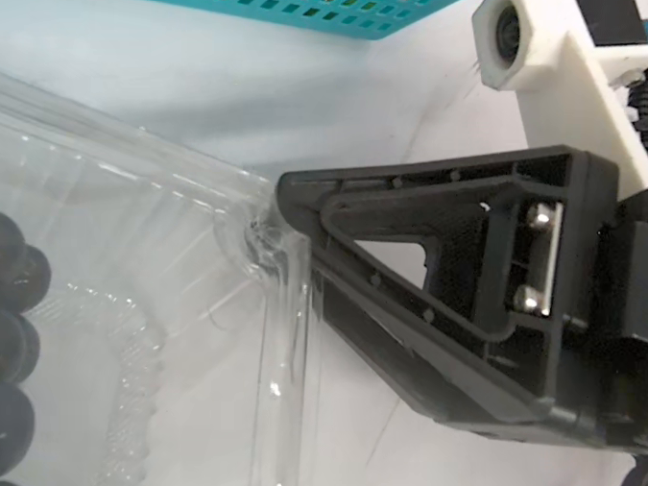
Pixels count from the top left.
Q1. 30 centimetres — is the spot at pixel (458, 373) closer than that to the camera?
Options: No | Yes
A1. Yes

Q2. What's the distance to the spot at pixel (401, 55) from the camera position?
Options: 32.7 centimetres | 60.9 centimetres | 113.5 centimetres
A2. 32.7 centimetres

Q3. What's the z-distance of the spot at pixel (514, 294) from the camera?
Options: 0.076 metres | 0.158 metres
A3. 0.158 metres

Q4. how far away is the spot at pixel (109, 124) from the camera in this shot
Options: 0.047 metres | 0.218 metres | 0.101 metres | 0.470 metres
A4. 0.218 metres

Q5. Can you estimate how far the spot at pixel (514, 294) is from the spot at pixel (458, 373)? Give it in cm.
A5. 2.3 centimetres

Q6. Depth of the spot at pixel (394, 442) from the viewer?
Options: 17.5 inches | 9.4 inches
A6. 9.4 inches

